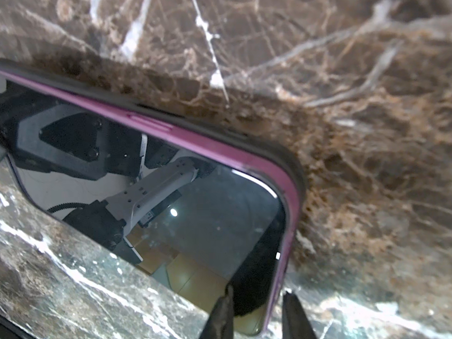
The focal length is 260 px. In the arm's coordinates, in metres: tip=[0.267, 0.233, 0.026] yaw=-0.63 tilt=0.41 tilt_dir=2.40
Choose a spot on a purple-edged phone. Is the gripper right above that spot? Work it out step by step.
Purple-edged phone: at (118, 148)
Where the gripper would land: (255, 308)
Offset right in the image ≈ -0.051 m
Offset up in the image ≈ 0.052 m
Image right, in the arm's axes = (cos(yaw), sin(yaw)) = (cos(-0.63), sin(-0.63)) = (0.808, -0.589)
Image up, in the arm's axes = (-sin(yaw), cos(yaw)) = (0.589, 0.808)
Move = offset right × image right + offset up × image up = -0.051 × (0.808, -0.589) + 0.052 × (0.589, 0.808) = (-0.011, 0.072) m
Goal = tip + move = (0.267, 0.233) + (-0.011, 0.072) = (0.256, 0.305) m
Length of the move = √((-0.011)² + 0.072²) = 0.073 m
Lined up (within 0.02 m)? 0.073 ≥ 0.02, so no
